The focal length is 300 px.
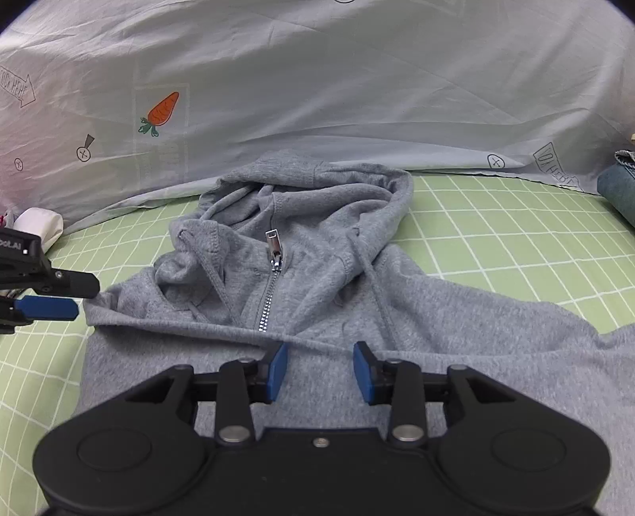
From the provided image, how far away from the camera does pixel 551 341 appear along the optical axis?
0.143m

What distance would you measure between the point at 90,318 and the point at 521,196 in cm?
44.4

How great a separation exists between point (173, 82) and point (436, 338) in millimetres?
383

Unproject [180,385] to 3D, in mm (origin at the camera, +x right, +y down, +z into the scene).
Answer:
(-42, 32, 74)

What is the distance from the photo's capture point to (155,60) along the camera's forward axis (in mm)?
240

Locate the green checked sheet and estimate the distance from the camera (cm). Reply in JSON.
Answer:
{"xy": [516, 246], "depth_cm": 23.5}

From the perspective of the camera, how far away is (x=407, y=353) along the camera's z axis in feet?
0.439

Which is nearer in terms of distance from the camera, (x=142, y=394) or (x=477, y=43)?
(x=142, y=394)

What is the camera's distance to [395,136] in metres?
0.347

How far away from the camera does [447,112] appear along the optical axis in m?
0.318

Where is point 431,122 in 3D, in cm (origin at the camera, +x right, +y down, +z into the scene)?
(14.0, -19.9, 32.9)

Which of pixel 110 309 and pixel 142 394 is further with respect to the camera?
pixel 110 309

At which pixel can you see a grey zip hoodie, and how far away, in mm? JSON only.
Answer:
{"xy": [318, 286], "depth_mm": 177}

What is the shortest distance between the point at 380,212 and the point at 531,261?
0.481 feet

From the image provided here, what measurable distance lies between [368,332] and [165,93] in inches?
14.17

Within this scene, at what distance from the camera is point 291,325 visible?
164mm

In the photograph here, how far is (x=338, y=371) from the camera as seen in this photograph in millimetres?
145

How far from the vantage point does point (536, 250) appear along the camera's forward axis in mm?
228

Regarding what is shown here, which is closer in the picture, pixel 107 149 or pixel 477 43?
pixel 477 43
